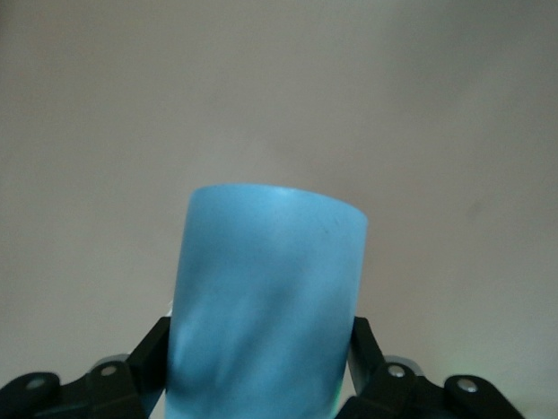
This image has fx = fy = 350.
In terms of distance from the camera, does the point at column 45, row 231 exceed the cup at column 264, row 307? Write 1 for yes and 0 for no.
1

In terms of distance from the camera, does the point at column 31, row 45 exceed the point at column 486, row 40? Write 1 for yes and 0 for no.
1

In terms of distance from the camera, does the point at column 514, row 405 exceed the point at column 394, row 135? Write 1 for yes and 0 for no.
1

